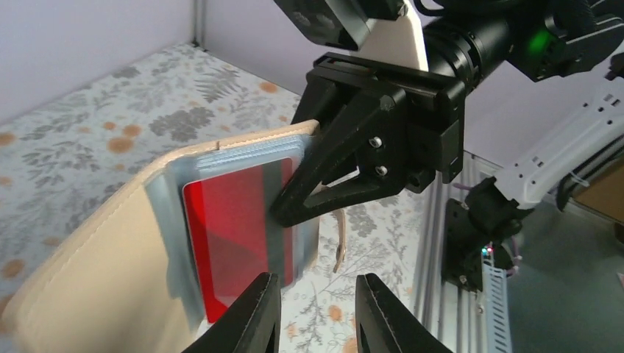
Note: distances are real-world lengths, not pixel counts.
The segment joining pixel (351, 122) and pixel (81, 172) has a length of 49.9 centimetres.
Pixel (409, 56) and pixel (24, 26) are 60.4 centimetres apart.
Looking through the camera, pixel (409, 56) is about 16.4 centimetres away.
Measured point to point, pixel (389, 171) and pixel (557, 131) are 38.9 centimetres apart.
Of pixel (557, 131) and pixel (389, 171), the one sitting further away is pixel (557, 131).
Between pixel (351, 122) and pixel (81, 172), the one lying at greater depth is pixel (81, 172).
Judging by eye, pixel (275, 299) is 8.9 centimetres from the camera.
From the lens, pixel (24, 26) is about 48.0 centimetres away.
